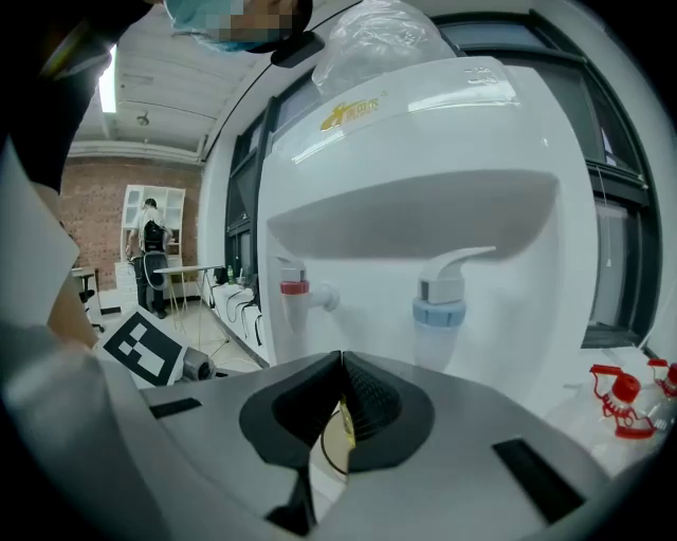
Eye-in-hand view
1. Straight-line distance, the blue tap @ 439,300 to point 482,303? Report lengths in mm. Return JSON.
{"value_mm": 62}
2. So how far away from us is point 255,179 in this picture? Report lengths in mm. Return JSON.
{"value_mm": 1378}
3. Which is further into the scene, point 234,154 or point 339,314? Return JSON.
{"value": "point 234,154"}
